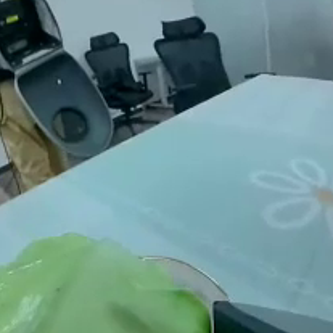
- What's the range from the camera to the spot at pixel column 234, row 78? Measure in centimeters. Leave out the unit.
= 346.6
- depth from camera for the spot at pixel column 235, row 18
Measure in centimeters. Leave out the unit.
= 308.5
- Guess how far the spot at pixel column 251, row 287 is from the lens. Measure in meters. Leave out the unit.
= 0.174
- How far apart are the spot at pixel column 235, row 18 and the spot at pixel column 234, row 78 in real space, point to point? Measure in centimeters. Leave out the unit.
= 78.9
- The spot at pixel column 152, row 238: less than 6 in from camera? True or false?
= false
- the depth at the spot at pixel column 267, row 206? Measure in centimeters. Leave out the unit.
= 25.4
